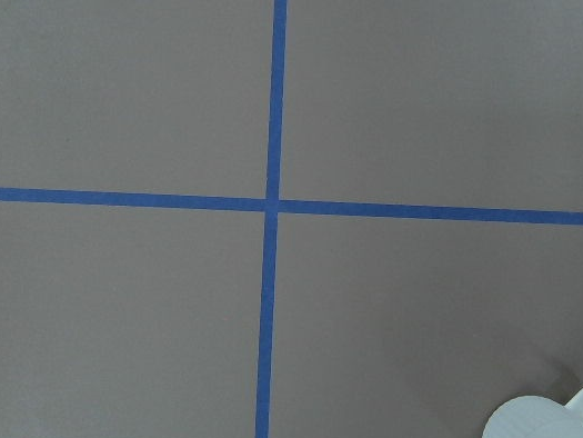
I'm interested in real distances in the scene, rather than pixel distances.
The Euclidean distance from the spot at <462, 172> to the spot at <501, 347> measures 14 cm.
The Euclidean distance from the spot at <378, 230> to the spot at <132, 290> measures 19 cm.
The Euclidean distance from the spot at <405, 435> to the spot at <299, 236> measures 17 cm.
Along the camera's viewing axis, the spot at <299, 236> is 39 cm out.
